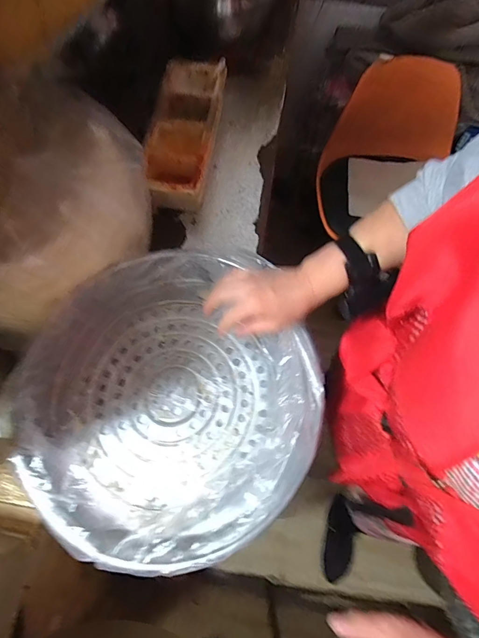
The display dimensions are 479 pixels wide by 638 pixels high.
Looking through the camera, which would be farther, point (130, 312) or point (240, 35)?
point (240, 35)

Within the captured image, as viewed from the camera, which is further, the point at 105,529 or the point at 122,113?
the point at 122,113

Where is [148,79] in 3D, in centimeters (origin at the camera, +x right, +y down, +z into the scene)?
(-19.5, -51.3, 73.7)

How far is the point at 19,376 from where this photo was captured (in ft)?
1.60

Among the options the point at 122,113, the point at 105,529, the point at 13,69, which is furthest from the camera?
the point at 122,113

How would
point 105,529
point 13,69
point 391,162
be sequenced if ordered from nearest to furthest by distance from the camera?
point 13,69 < point 105,529 < point 391,162

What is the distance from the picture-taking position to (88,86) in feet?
2.39

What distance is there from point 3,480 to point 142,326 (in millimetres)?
299

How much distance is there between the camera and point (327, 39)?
2.738 feet

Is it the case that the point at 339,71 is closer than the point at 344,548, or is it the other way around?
the point at 339,71

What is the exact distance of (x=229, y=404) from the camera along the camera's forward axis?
52.5cm

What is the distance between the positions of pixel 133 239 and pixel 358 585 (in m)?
1.23

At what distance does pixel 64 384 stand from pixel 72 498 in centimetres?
17.7

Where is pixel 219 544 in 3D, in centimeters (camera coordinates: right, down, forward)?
(-2.4, 26.5, 40.4)

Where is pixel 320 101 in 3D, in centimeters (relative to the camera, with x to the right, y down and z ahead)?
(21.8, -58.5, 92.8)

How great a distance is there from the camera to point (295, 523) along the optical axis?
3.790ft

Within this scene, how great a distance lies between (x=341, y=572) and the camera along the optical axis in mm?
1089

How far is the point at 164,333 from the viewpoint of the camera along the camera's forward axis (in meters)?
0.57

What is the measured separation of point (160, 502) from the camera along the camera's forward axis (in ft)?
1.60

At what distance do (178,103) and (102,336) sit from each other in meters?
0.47

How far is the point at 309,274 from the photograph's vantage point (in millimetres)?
413

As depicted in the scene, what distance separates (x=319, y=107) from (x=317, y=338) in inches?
26.53

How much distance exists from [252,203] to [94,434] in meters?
0.48
